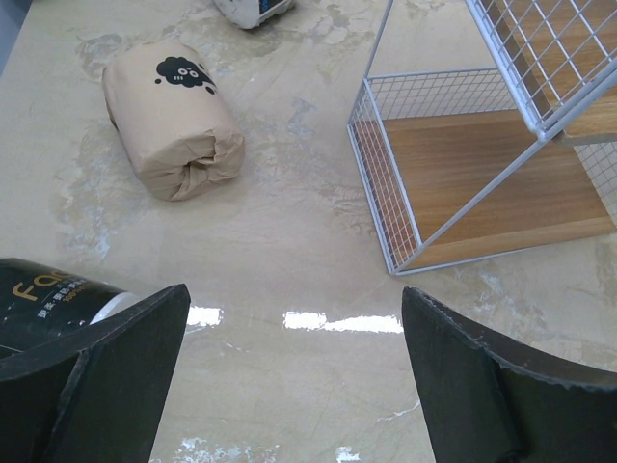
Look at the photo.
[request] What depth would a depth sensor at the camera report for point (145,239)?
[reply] 381 millimetres
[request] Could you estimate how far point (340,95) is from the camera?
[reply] 486 millimetres
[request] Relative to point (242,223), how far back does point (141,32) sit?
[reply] 78 millimetres
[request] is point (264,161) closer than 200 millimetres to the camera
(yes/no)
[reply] no
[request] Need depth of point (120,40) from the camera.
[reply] 471 millimetres
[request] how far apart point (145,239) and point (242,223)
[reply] 99 millimetres
